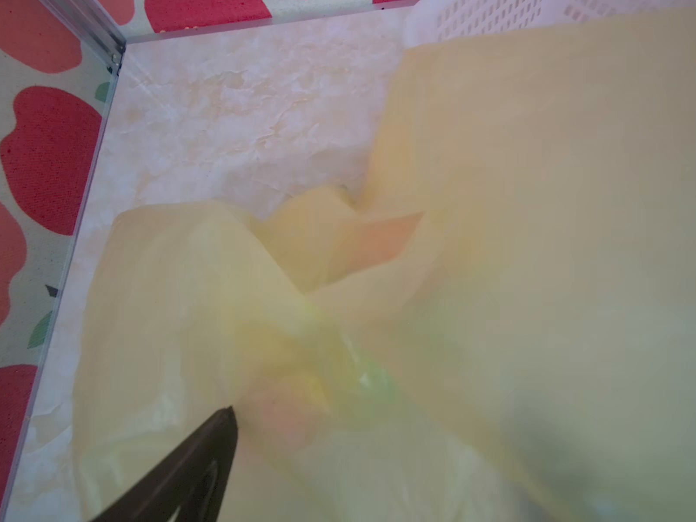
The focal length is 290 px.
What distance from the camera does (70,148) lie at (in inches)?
16.85

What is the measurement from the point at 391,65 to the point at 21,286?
19.87 inches

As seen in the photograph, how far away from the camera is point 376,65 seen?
36.5 cm

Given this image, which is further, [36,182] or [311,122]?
[36,182]

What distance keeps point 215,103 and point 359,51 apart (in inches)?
7.74

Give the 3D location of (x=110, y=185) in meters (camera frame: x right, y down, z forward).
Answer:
(-0.288, -0.086, 0.377)

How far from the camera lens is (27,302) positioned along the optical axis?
1.222ft

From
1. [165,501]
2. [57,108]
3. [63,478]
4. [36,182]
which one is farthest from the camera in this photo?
[57,108]

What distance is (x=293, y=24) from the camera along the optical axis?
406mm

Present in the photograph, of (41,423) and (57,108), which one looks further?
(57,108)

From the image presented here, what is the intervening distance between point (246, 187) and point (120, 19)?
0.36 m

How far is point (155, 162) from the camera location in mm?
377

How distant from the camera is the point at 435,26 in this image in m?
0.25

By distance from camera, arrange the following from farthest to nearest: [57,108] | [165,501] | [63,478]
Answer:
[57,108], [63,478], [165,501]

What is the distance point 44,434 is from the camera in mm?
307

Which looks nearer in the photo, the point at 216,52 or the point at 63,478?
the point at 63,478

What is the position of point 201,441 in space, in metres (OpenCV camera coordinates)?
(-0.038, 0.044, 0.081)

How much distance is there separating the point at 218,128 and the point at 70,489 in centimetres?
37.1

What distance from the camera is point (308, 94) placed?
369mm

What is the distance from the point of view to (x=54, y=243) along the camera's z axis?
15.90 inches

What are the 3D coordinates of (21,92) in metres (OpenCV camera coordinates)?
(-0.391, -0.191, 0.378)

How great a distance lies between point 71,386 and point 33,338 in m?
0.12

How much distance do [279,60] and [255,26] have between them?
92 millimetres
